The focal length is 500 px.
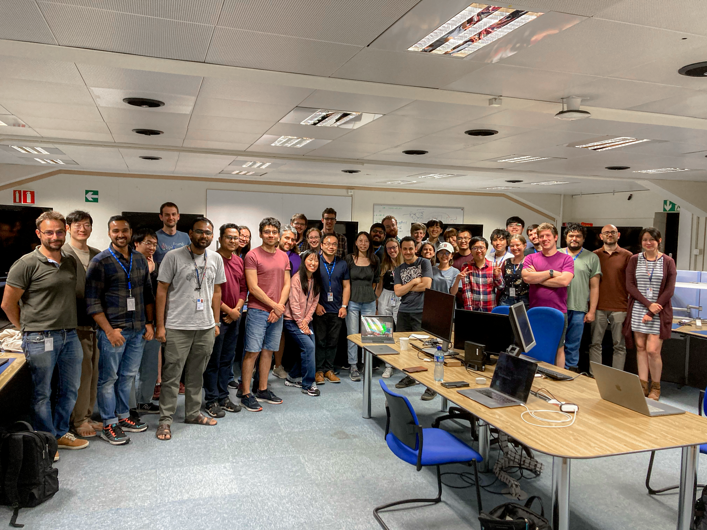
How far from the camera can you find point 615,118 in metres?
4.61

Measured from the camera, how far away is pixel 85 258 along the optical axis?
3912 millimetres

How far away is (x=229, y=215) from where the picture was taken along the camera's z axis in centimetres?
1107

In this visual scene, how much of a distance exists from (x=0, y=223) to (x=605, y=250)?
957cm

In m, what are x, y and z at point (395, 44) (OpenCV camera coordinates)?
(0.26, -1.34, 3.06)

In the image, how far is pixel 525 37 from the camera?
2.91 m

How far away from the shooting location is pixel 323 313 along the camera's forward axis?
18.0ft

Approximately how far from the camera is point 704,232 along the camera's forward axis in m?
11.0

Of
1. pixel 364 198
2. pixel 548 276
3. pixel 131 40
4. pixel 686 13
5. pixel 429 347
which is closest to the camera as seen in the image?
pixel 686 13

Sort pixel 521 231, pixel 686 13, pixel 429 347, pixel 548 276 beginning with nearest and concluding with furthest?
pixel 686 13 < pixel 429 347 < pixel 548 276 < pixel 521 231

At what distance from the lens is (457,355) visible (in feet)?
12.8

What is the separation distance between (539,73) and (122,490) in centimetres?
392

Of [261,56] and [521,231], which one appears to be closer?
[261,56]

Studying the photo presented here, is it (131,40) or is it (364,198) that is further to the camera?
(364,198)

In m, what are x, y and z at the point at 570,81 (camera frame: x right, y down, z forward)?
(1.61, -1.36, 3.72)

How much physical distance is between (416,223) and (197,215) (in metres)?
4.59

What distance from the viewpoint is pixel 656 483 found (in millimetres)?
3371

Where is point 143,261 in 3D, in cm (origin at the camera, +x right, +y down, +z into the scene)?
(-166, -3, 397)

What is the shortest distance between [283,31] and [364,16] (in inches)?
20.7

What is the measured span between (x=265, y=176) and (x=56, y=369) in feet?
22.3

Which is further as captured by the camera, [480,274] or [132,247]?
[480,274]

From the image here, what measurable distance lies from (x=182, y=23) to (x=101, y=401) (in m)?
2.78

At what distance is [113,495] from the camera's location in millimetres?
3068
